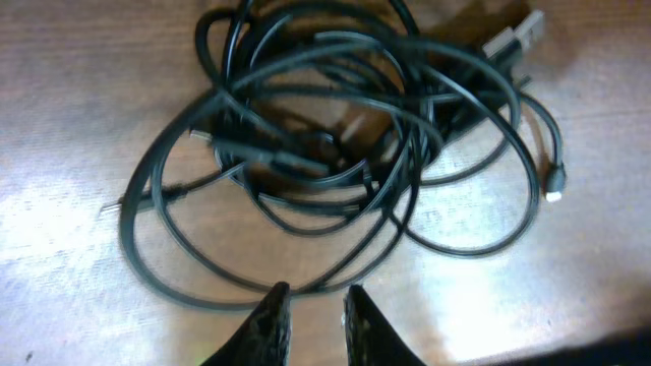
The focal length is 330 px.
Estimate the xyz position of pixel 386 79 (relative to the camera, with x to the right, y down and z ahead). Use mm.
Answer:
(24, -42, 133)

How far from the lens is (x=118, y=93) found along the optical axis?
0.12 metres

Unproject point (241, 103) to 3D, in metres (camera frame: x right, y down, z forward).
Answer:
(-0.032, -0.031, 0.125)

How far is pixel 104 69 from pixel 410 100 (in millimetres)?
114

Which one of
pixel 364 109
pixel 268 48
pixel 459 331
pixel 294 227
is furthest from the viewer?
pixel 459 331

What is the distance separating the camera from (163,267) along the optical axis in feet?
0.56

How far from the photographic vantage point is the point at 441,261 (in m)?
0.21

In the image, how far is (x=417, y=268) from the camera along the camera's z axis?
0.679 feet

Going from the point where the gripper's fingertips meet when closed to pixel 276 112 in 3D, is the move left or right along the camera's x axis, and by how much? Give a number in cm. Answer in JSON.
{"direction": "left", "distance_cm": 2.0}

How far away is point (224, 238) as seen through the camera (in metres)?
0.17

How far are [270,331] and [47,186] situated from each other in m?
0.13

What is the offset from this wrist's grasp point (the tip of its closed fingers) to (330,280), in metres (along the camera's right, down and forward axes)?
(0.003, 0.024, 0.103)

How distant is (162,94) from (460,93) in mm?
116

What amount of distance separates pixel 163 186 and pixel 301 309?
116 millimetres

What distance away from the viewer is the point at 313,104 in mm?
137

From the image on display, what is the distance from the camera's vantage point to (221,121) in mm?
131

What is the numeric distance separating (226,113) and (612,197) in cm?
23.2

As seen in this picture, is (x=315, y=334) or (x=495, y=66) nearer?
(x=495, y=66)

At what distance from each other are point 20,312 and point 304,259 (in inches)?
5.92

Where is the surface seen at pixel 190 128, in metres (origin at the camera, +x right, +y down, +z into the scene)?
(-0.055, -0.022, 0.133)

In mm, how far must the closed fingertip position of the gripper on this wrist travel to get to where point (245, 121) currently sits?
76

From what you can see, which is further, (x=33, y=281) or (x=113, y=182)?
(x=33, y=281)

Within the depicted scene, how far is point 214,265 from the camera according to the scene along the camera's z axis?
17.6cm

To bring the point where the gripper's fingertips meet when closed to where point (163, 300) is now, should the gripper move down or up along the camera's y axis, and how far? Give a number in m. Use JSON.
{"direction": "down", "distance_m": 0.032}

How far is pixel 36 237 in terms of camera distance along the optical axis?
5.85 inches

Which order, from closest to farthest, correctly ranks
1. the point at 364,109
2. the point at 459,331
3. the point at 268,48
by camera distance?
the point at 268,48 < the point at 364,109 < the point at 459,331
